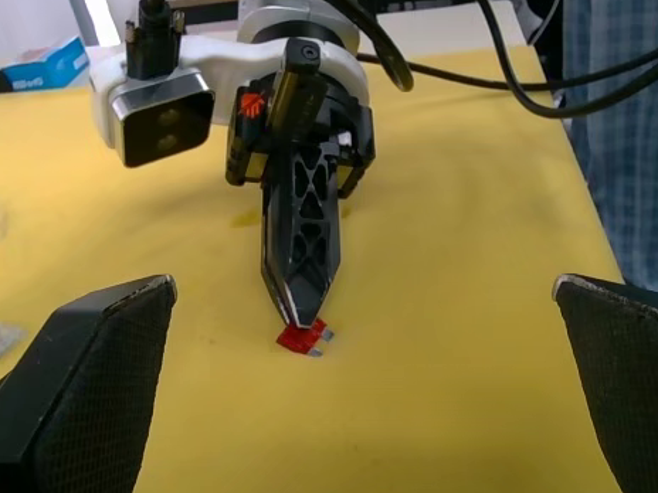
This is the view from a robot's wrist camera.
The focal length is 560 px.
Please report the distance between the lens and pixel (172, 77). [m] 0.22 m
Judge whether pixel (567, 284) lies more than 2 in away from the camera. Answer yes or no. yes
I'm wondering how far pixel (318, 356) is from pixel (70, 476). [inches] 6 in
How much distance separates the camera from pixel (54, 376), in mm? 63 mm
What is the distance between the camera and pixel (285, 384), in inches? 8 in
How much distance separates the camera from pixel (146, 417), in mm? 86 mm
